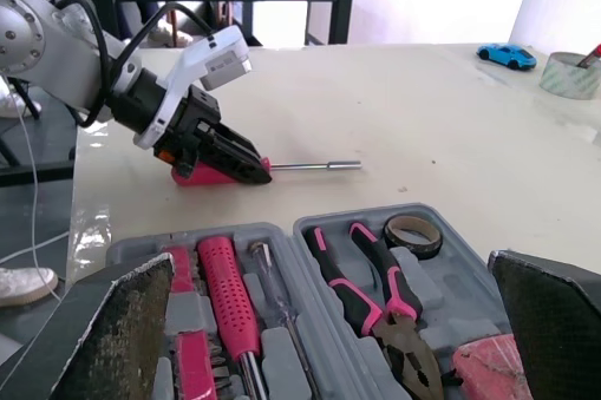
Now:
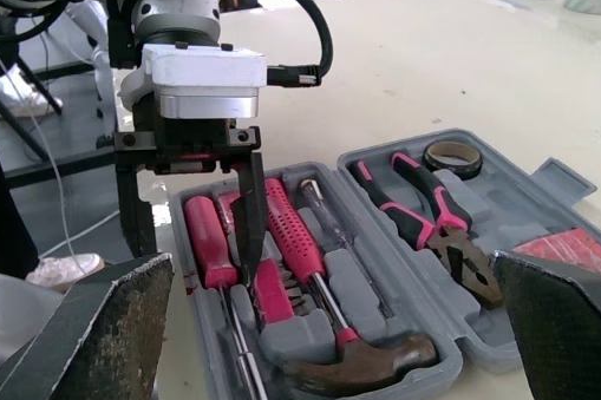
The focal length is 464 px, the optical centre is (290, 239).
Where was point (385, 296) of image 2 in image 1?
[319, 388]
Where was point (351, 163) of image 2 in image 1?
[307, 229]
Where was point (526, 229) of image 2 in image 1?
[475, 324]
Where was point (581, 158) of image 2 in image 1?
[541, 248]
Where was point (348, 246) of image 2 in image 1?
[290, 323]
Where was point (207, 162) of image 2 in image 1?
moved
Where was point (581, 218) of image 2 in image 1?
hidden
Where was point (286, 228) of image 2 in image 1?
[226, 296]
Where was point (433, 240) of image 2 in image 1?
[379, 327]
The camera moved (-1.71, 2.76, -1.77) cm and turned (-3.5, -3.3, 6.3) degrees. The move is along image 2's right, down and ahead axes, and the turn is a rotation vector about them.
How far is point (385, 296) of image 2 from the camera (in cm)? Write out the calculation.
In image 1: (319, 388)
Lens distortion: small
Corrected for the turn = (319, 388) rotated by (3.5, 3.3, -6.3) degrees = (360, 353)
Shift in y = 353 − 296 = 57 px
Pixels from centre = 353 − 239 = 114 px
Depth = (focal length × move down − pixels from centre × move ahead) / shift = (464 × 2.76 − 114 × (-1.77)) / 57 = (1280.64 − (-201.78)) / 57 = 1482.42 / 57 = 26.0 cm
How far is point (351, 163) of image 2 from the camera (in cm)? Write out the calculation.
In image 1: (307, 229)
Lens distortion: small
Corrected for the turn = (307, 229) rotated by (3.5, 3.3, -6.3) degrees = (331, 197)
Shift in y = 197 − 163 = 34 px
Pixels from centre = 197 − 239 = -42 px
Depth = (focal length × move down − pixels from centre × move ahead) / shift = (464 × 2.76 − (-42) × (-1.77)) / 34 = (1280.64 − 74.34) / 34 = 1206.3 / 34 = 35.5 cm
